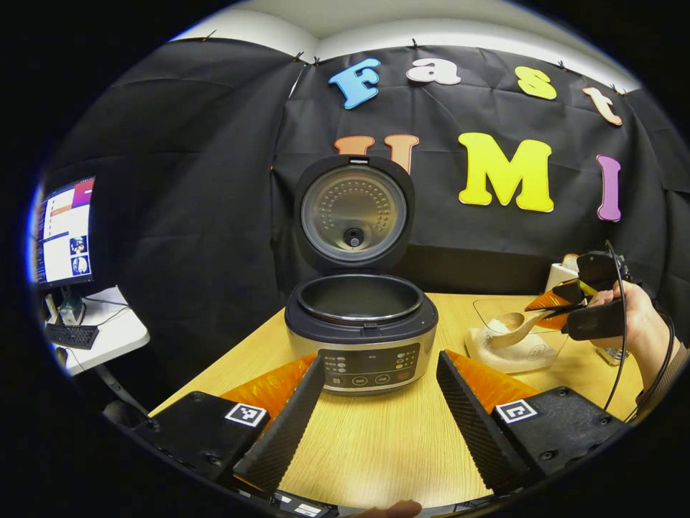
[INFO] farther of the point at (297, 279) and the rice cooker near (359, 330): point at (297, 279)
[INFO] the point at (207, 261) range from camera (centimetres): 74.5
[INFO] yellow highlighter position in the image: not in frame
